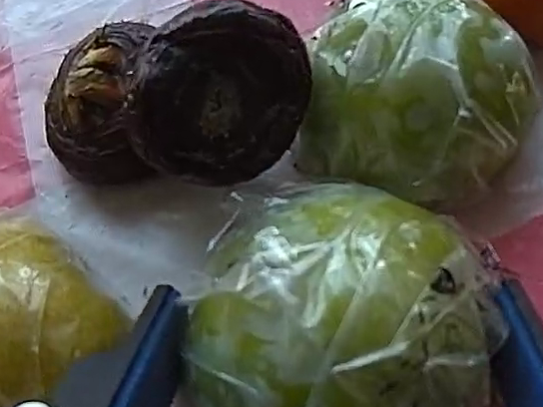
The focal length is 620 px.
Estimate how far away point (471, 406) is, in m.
0.09
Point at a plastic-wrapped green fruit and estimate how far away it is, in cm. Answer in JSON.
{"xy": [344, 323], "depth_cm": 8.6}
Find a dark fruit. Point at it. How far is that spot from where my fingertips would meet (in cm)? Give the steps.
Where the fingertips would meet: at (337, 305), depth: about 13.1 cm
Dark fruit: at (218, 98), depth: about 11.9 cm
Forward = object depth - fingertip depth = 11.9 - 13.1 = -1.2 cm
Right of the fingertips: about -2.4 cm
Down from the fingertips: about -4.4 cm
Distance = sqrt(forward^2 + right^2 + down^2) = sqrt((-1.2)^2 + (-2.4)^2 + (-4.4)^2) = 5.2 cm
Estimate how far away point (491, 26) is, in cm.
12.7
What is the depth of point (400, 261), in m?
0.09
